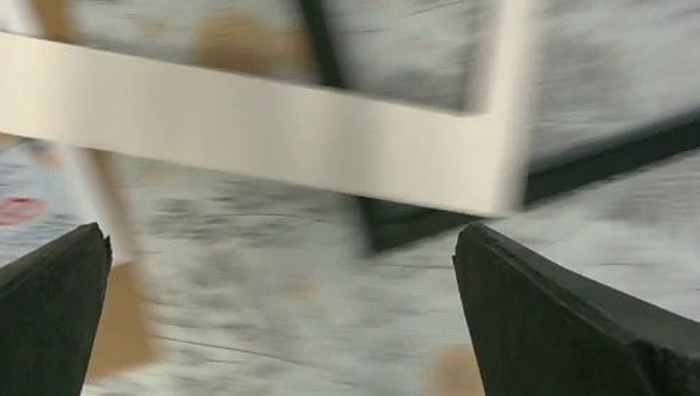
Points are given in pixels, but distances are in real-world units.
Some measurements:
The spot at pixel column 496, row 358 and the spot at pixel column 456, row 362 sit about 236 mm from each other.
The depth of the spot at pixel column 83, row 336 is 129 mm.
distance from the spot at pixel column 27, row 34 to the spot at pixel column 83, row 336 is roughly 225 mm
